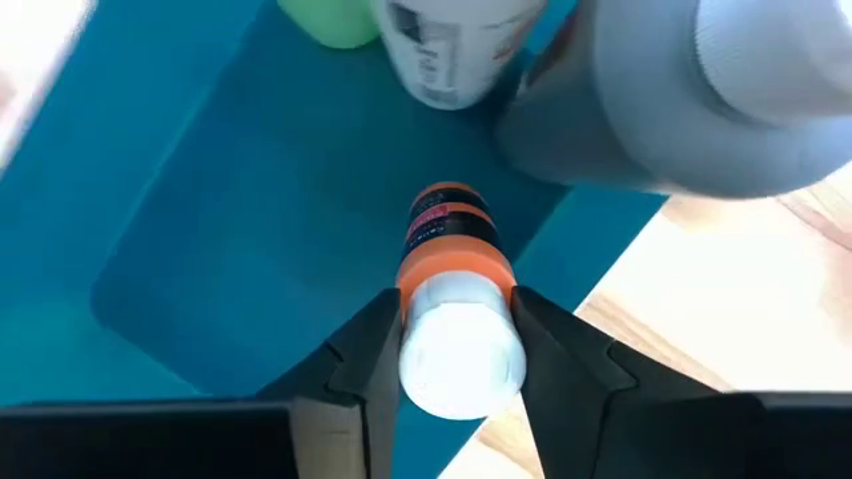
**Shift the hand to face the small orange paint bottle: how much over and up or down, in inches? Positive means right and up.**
-0.1, 0.0

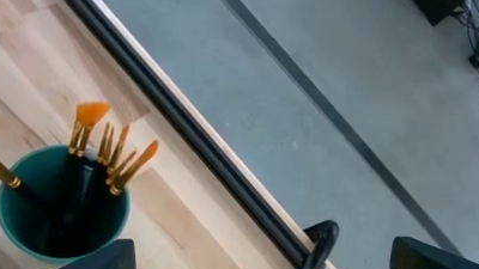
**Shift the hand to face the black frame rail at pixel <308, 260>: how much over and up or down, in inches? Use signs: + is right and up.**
2.8, -7.1

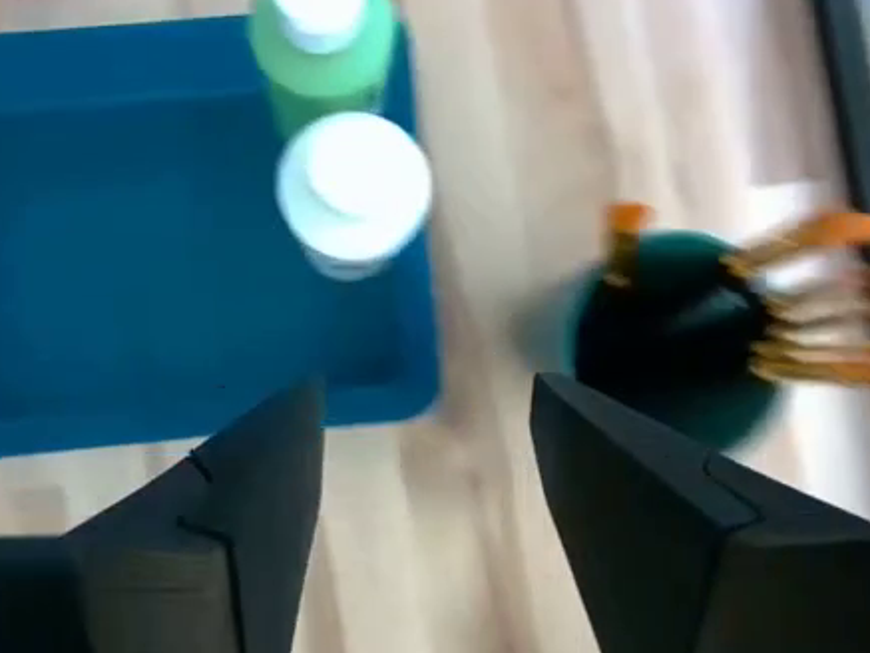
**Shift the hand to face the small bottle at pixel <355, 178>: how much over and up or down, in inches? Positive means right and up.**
-0.7, 0.8

